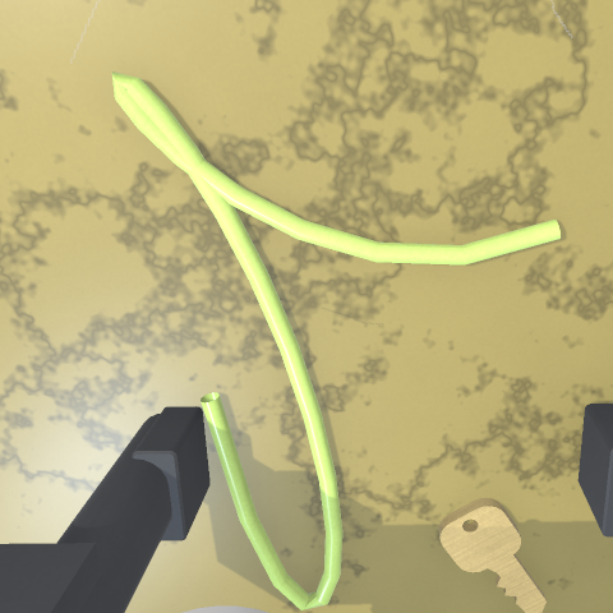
point (x=377, y=602) ahead of fingertips along the tool axis = 0.2 in.
fingertips to point (x=604, y=553) along approach axis = 0.3 in.
finger-to-key gap = 1.6 in.
fingertip line-up move for point (x=604, y=553) = 2.2 in to the right; 1.5 in down.
vertical gripper jog to point (x=377, y=602) in wrist frame = 2.0 in down.
end effector lateral offset to point (x=377, y=602) = 0.2 in to the left.
